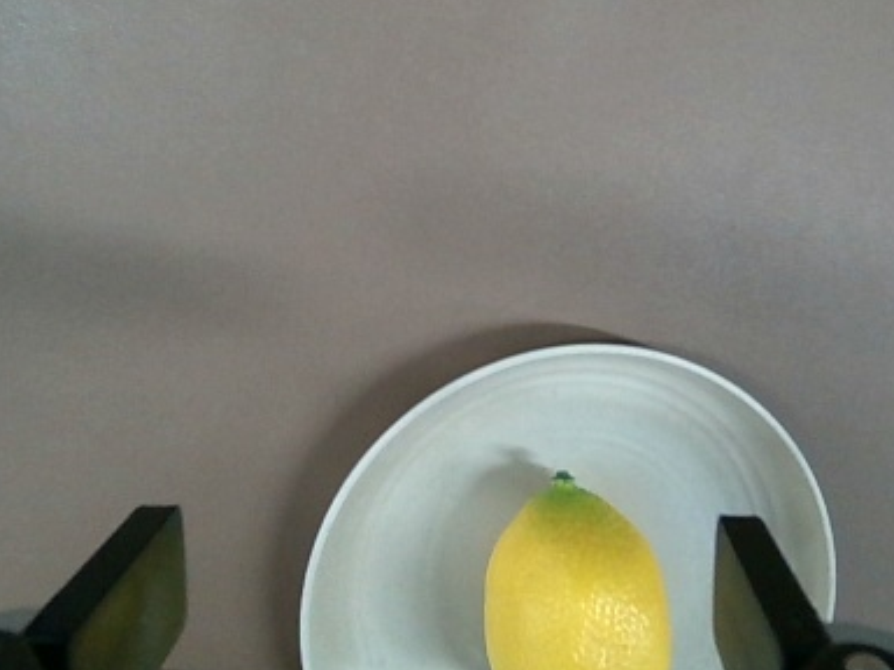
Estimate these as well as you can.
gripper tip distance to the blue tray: not found
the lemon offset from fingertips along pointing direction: 10.8 cm
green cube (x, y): not in frame
